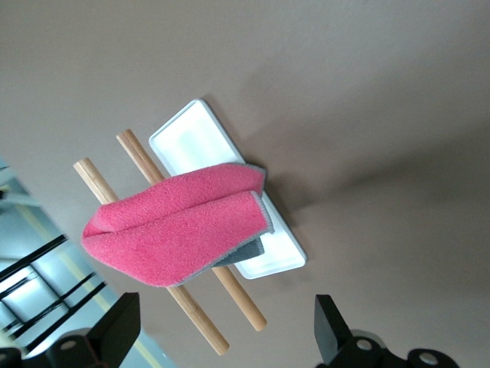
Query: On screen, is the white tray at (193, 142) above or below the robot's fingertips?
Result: Above
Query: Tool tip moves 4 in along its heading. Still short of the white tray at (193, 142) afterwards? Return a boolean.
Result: True
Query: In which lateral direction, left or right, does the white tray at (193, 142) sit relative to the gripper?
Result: left
